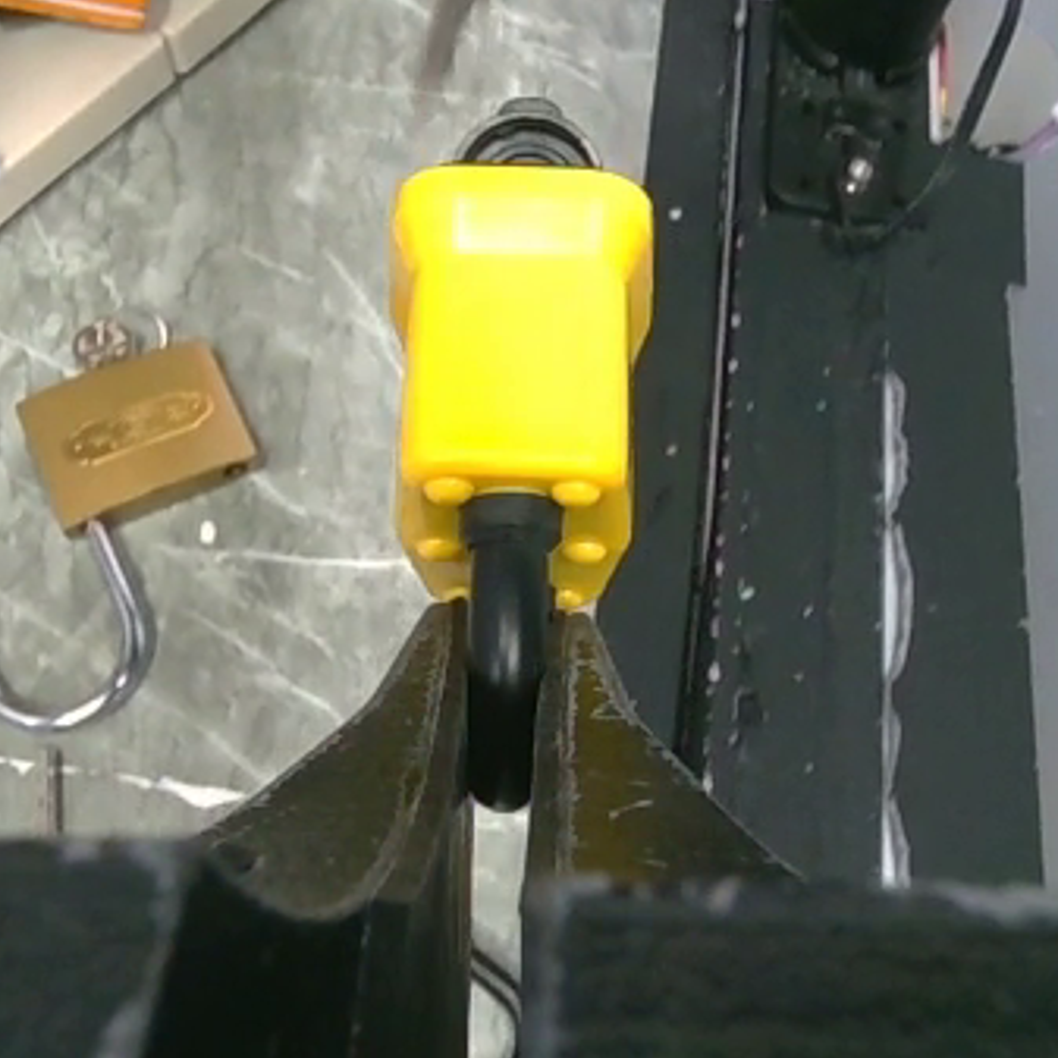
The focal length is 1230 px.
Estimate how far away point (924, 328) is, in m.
0.486
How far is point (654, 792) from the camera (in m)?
0.092
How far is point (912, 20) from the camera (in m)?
0.496
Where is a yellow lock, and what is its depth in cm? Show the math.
Position in the image: (525, 265)
Edge pixels: (406, 383), (629, 389)
Apparent size = sqrt((629 - 406)**2 + (389 - 383)**2) = 223 px
Real size ~ 2.2 cm
Distance = focal length * real size / apparent size = 1230 * 2.2 / 223 = 12.1 cm
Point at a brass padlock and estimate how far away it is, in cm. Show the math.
Position in the image: (142, 431)
Edge pixels: (41, 473), (235, 392)
Apparent size = sqrt((235 - 41)**2 + (473 - 392)**2) = 210 px
Real size ~ 6.7 cm
Distance = focal length * real size / apparent size = 1230 * 6.7 / 210 = 39.2 cm
